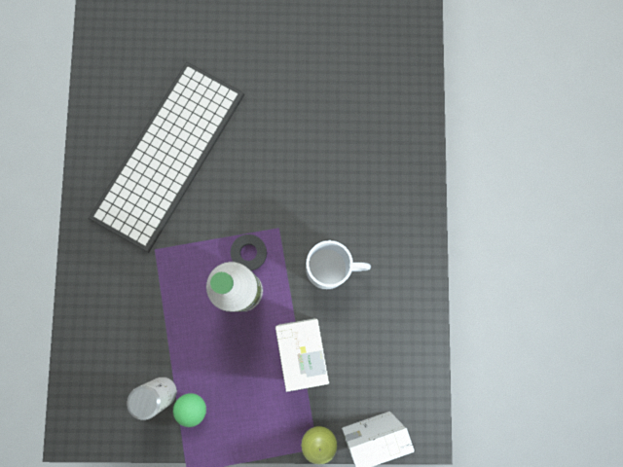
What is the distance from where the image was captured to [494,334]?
1835mm

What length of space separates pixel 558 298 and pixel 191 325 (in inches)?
50.44

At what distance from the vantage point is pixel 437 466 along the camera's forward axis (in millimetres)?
1776

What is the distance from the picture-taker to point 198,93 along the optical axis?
1.121 meters

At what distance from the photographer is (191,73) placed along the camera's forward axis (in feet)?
3.686

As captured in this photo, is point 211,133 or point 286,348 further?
point 211,133

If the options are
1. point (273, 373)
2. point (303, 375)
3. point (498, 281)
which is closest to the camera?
point (303, 375)

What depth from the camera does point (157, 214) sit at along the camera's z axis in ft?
3.558

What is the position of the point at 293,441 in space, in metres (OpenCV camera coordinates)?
(-0.033, 0.377, 1.050)

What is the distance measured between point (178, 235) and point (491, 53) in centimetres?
136.8

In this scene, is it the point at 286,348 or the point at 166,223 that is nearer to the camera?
the point at 286,348

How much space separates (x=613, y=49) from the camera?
197.6 cm

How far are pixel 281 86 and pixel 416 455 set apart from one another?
2.441 feet

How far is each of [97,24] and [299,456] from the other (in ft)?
3.015

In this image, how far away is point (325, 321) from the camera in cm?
108.1

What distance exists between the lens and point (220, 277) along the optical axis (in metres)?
0.787

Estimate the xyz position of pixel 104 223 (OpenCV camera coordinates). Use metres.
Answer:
(-0.387, -0.019, 1.083)

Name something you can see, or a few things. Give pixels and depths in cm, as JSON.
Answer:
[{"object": "keyboard", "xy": [166, 157], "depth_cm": 110.0}, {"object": "box", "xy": [302, 354], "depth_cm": 91.5}]
